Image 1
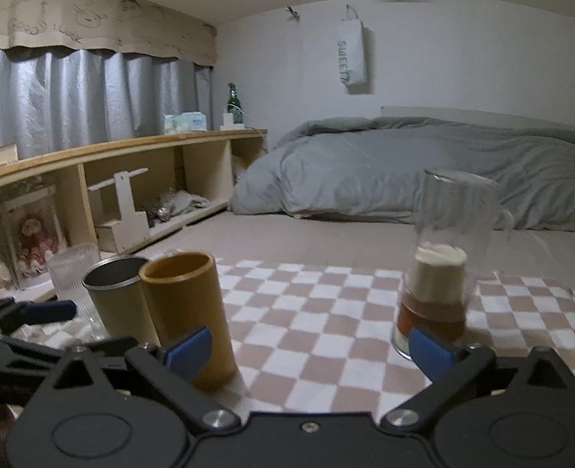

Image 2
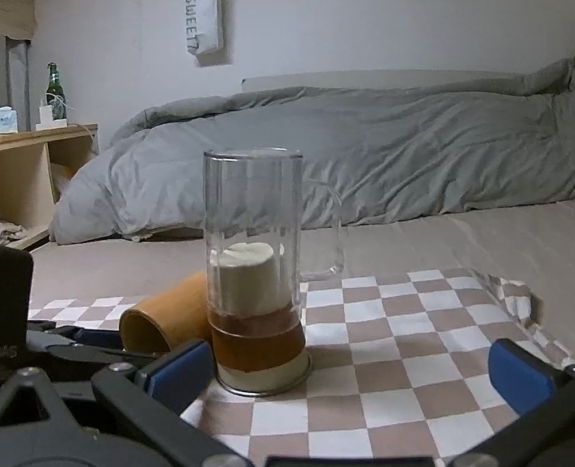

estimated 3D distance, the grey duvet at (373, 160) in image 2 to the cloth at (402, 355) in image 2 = 2.7 feet
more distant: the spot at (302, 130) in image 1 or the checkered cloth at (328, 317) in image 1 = The spot at (302, 130) in image 1
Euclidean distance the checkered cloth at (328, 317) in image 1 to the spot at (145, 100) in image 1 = 4.1 feet
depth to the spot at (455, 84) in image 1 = 3.7 feet
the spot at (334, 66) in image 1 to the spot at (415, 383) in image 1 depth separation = 3.5 feet
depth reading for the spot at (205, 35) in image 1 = 4.6 feet
